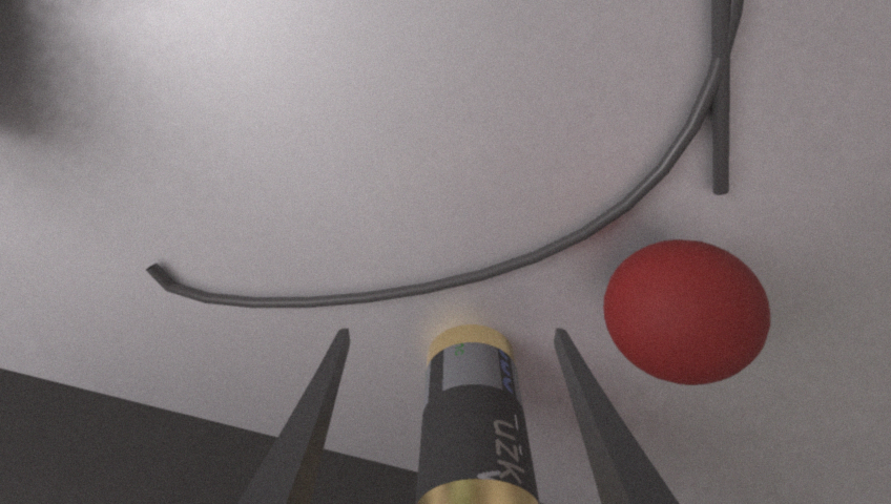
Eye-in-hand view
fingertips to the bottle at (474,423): 3.6 inches
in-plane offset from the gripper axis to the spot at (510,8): right 0.9 inches / up 3.1 inches
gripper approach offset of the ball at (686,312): 1.6 inches
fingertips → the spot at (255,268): 6.1 inches
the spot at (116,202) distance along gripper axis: 4.1 inches
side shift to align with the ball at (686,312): right 3.7 inches
